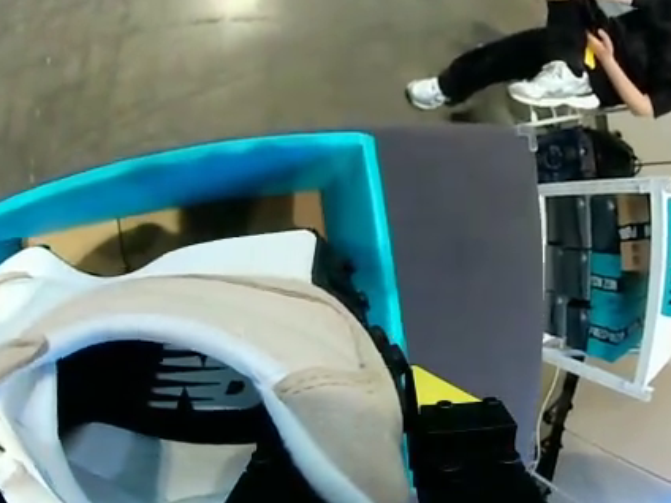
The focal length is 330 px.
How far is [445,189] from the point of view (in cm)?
37.8

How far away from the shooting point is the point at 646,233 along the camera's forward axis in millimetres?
752

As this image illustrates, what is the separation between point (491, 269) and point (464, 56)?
0.987 meters

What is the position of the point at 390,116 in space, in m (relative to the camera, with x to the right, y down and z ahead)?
(0.189, -0.497, 1.140)

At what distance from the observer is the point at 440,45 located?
1172 mm

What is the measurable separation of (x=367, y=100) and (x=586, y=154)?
0.936 meters

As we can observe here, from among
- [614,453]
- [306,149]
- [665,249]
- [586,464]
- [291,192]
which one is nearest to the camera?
[306,149]

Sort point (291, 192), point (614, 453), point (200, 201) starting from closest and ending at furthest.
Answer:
point (200, 201) → point (291, 192) → point (614, 453)

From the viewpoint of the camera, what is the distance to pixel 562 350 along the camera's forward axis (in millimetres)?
1223

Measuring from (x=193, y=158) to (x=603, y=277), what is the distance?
135.7 centimetres

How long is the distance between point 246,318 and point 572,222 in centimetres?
140.3

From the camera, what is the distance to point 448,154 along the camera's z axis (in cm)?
37.6

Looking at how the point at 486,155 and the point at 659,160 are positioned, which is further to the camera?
the point at 659,160

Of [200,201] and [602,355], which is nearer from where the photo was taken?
[200,201]

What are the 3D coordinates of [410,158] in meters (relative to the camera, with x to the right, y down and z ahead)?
(0.084, -0.106, 0.363)

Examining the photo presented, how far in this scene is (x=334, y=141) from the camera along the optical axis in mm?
195

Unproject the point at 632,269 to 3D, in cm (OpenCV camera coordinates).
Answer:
(103.3, 7.1, 82.8)

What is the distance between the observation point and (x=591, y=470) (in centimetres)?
119.4

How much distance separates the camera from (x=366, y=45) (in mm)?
1093

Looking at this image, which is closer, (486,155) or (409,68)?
(486,155)

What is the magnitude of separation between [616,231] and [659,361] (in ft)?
1.831

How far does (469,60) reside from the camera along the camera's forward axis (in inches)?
38.34

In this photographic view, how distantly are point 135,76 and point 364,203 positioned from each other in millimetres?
1156
